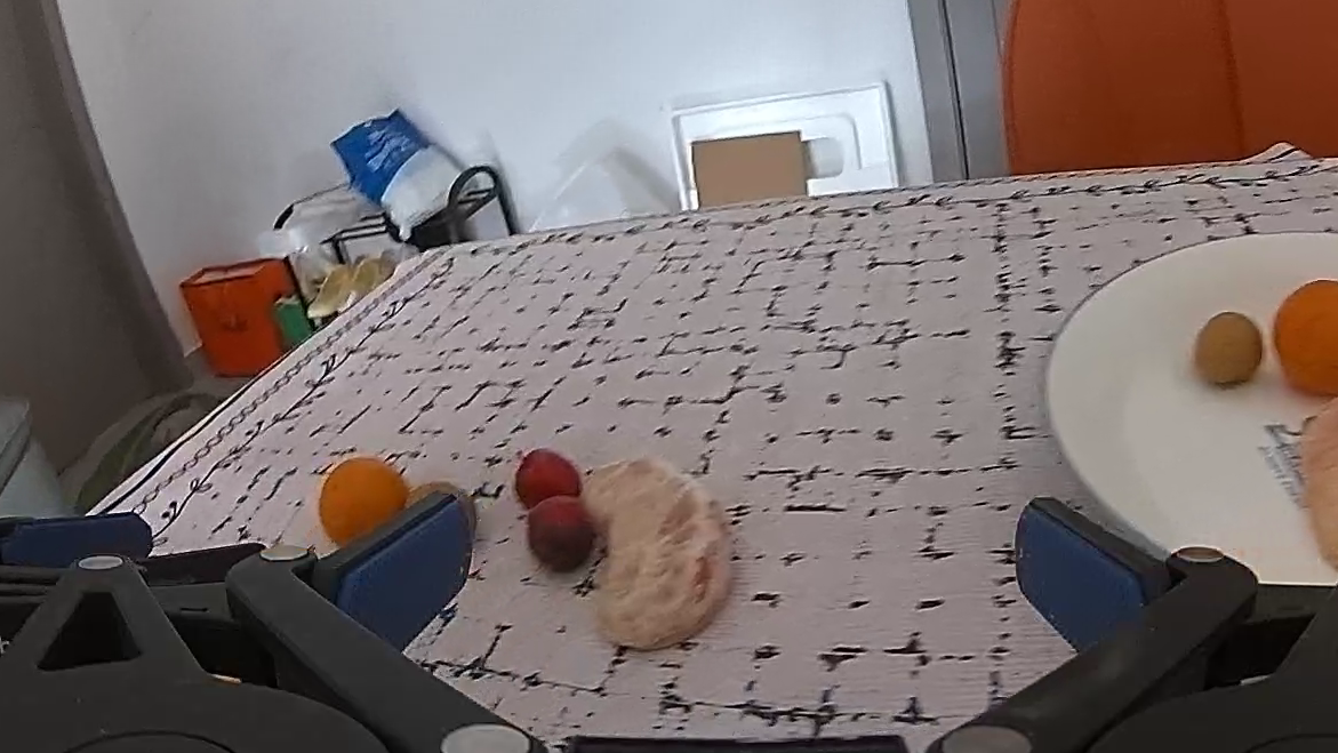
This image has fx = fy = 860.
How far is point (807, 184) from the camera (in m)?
1.779
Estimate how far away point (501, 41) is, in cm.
187.2
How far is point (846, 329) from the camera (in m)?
0.382
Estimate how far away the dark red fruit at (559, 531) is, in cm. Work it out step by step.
Physical size: about 2.5 cm
Endpoints: (545, 499), (575, 568)
Size in the image = sqrt((575 - 545)^2 + (568 - 499)^2) = 75 px
Distance from the camera = focal length * physical size / size in the image = 860 * 2.5 / 75 = 28.7 cm
